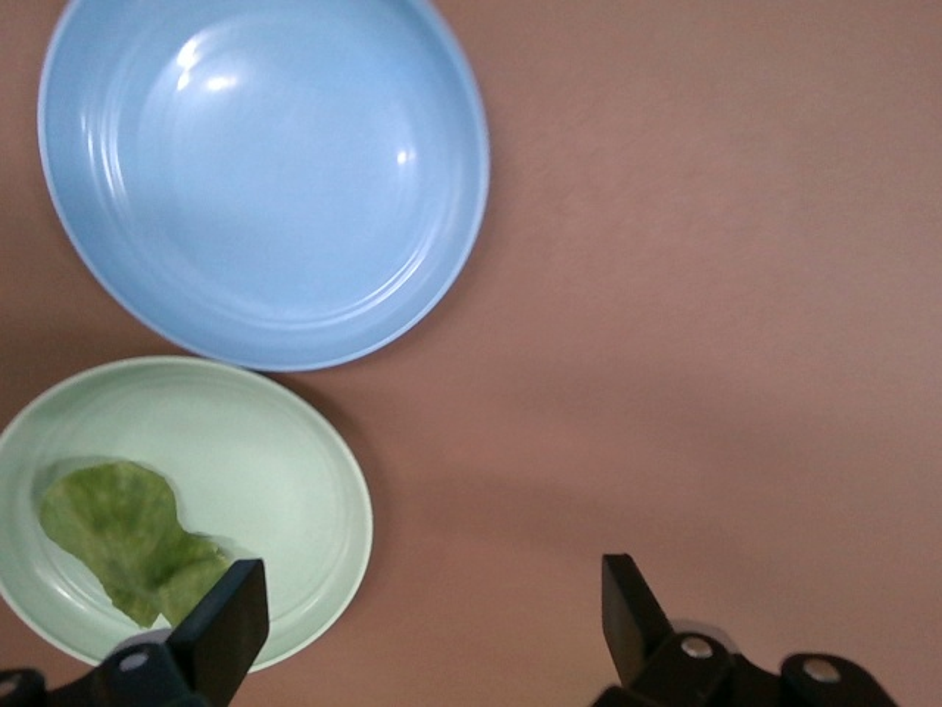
[request] My fingers vs the blue plate at (267, 168): how far apart, left to right? Use centimeters.
[reply] Left: 9.1 centimetres.
[request] how far r the fingers from the green plate at (267, 479)
Use centimeters.
[reply] 19.4 centimetres.
[request] What's the forward offset of the blue plate at (267, 168) from the fingertips along the tool axis? Use centimeters.
[reply] 13.6 centimetres.
